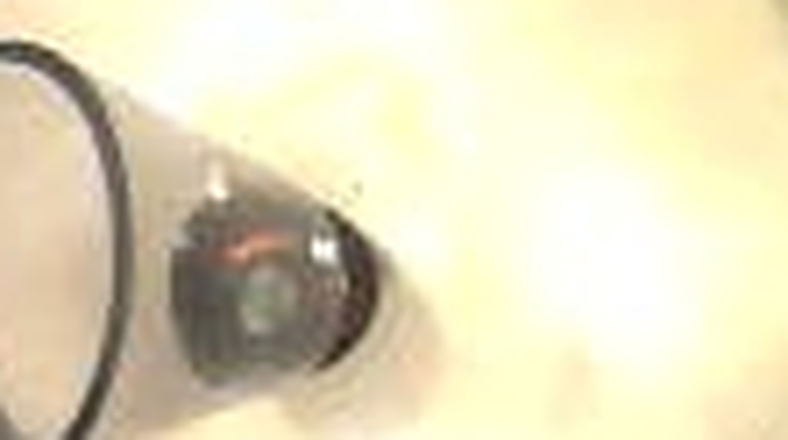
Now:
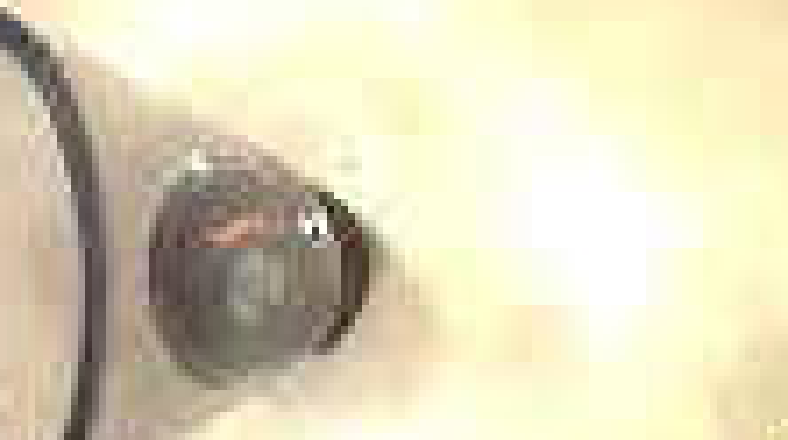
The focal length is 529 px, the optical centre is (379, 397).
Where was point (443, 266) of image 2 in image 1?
[452, 288]
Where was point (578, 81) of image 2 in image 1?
[579, 111]
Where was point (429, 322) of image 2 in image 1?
[436, 342]
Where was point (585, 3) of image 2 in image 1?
[587, 36]
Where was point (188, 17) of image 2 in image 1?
[214, 50]
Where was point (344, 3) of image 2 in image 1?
[359, 39]
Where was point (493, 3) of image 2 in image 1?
[499, 38]
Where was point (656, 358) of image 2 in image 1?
[656, 376]
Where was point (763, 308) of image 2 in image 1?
[761, 328]
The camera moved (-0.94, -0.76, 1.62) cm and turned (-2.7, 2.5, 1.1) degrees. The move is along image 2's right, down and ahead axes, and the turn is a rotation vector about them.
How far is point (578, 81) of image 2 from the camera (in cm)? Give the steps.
In image 1: (579, 111)
Lens distortion: too large to triangulate
Depth ~ 27.5 cm
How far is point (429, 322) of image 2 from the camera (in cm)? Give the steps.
In image 1: (436, 342)
Lens distortion: small
With the camera's turn undone = (436, 342) rotated by (2.7, -2.5, -1.1) degrees = (412, 316)
Shift in x = 412 - 429 = -17 px
Pixels from centre = 412 - 379 = 33 px
Depth = (focal length * move right - pixels from centre * move ahead) / shift = (529 * (-0.94) - 33 * 1.62) / (-17) = (-497.26 - 53.46) / (-17) = -550.72 / (-17) = 32.4 cm
